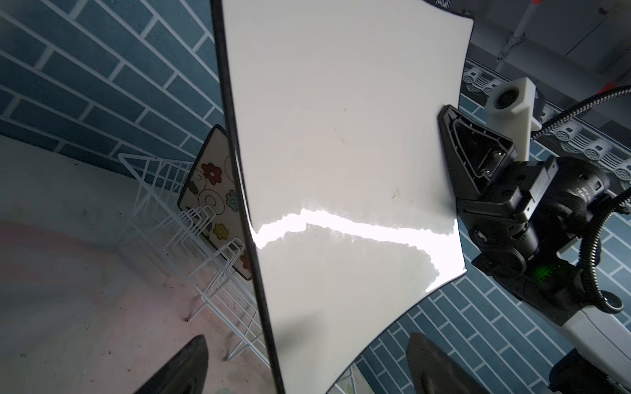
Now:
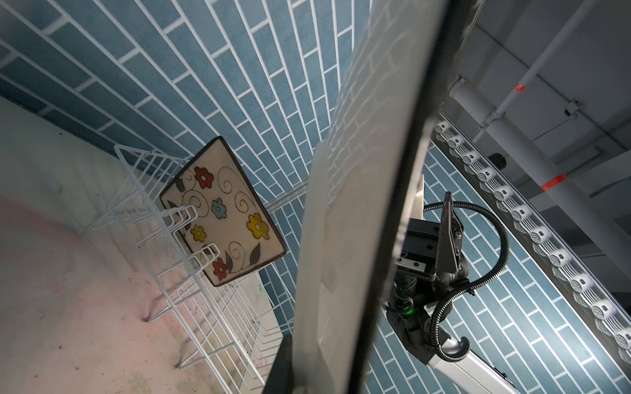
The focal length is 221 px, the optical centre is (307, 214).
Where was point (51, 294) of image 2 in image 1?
[93, 305]
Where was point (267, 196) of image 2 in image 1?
hidden
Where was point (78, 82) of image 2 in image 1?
[80, 111]
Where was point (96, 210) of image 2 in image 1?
[121, 227]
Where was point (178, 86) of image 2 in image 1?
[169, 91]
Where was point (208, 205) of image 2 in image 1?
[222, 200]
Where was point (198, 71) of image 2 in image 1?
[184, 70]
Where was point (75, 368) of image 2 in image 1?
[127, 370]
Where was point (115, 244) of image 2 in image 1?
[145, 254]
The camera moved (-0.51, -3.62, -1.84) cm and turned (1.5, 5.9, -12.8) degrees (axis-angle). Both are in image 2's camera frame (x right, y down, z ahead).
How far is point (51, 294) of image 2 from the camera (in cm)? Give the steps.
Match in image 1: (93, 305)
Lens distortion: small, but non-square pixels can throw off triangulation
Estimated depth: about 24.2 cm
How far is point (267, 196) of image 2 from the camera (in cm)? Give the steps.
Match in image 1: hidden, so can't triangulate
Estimated depth: about 88.5 cm
